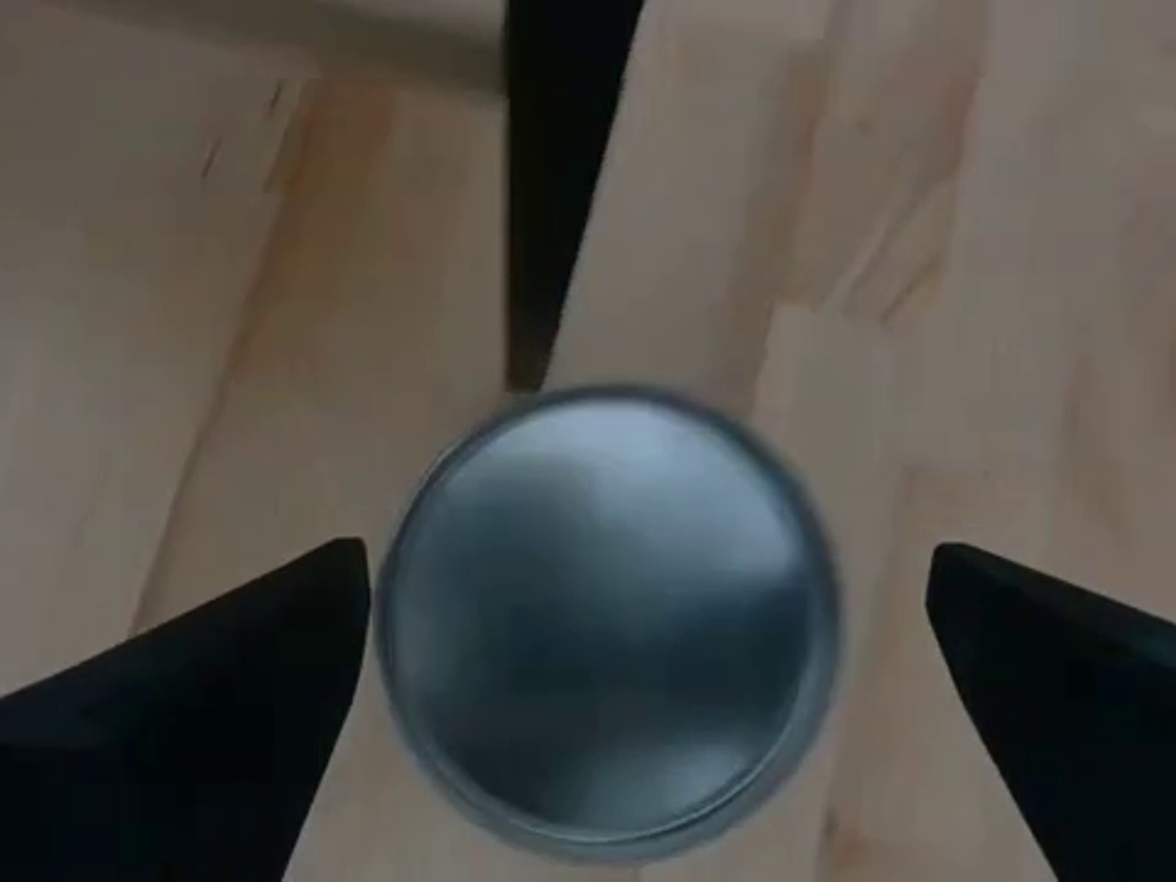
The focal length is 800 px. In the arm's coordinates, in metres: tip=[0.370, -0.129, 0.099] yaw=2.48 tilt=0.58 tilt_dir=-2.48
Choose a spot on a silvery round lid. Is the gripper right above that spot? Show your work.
Silvery round lid: at (606, 601)
Spot straight below the gripper: (652, 588)
Offset right in the picture ≈ -0.007 m
Offset up in the picture ≈ -0.001 m
Picture right, in the arm's axes = (cos(yaw), sin(yaw)) = (cos(2.48), sin(2.48)) = (-0.789, 0.614)
Picture up, in the arm's axes = (-sin(yaw), cos(yaw)) = (-0.614, -0.789)
Move = offset right · picture right + offset up · picture up = -0.007 · (-0.789, 0.614) + (-0.001) · (-0.614, -0.789) = (0.006, -0.004) m
New position = tip + move = (0.370, -0.129) + (0.006, -0.004) = (0.376, -0.133) m
Length of the move = √(0.006² + (-0.004)²) = 0.007 m
Lined up (within 0.02 m)? 0.007 < 0.02, so yes
